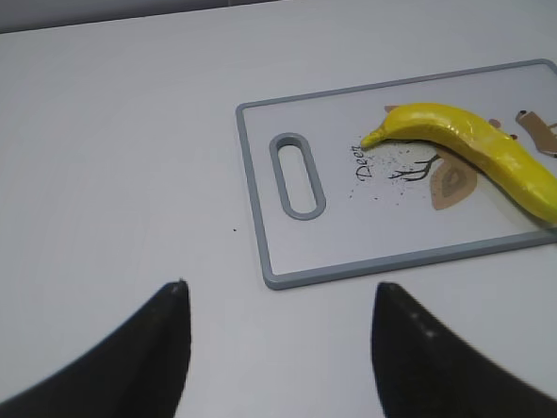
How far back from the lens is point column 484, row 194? 41.5 cm, roughly.
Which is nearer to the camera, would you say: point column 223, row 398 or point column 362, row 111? The nearer one is point column 223, row 398.
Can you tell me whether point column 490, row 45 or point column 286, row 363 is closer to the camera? Point column 286, row 363 sits closer.
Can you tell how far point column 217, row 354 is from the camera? It's about 34.5 cm away.
